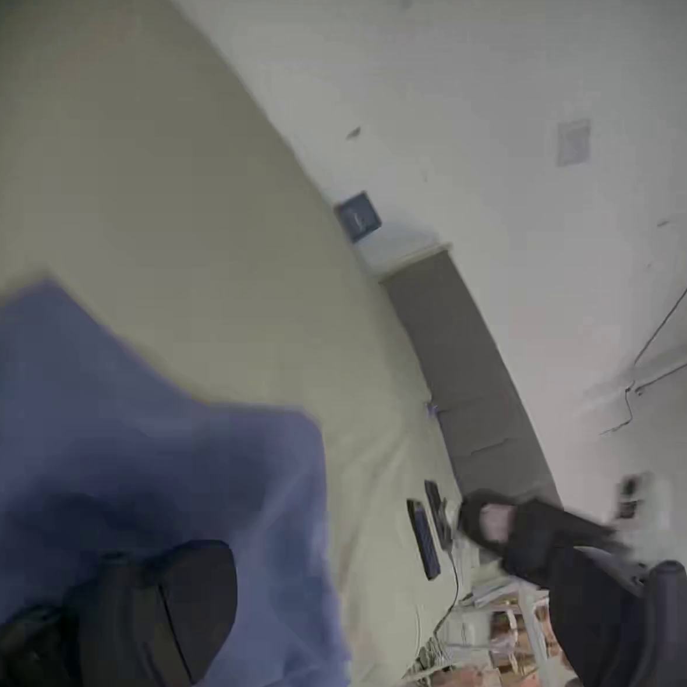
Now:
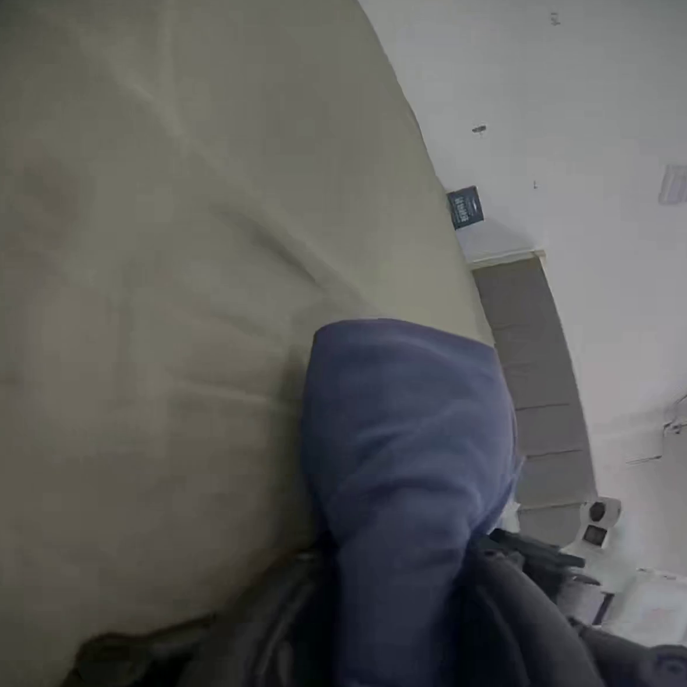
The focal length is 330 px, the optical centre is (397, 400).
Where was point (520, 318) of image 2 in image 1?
[437, 316]
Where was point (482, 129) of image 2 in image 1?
[357, 132]
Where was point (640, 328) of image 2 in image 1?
[573, 300]
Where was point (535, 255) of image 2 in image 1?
[442, 249]
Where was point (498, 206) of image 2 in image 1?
[395, 207]
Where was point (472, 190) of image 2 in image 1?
[362, 197]
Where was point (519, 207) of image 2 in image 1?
[415, 205]
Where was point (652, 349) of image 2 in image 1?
[591, 318]
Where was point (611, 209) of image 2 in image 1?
[510, 186]
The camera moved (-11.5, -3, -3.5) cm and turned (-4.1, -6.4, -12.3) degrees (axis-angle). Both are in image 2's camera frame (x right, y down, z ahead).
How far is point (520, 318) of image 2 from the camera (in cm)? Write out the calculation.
Same point in image 1: (437, 316)
Lens distortion: too large to triangulate
Depth by eye ≈ 114.3 cm
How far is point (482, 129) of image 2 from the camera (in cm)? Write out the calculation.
Same point in image 1: (357, 132)
Lens distortion: too large to triangulate
Depth by eye ≈ 76.3 cm
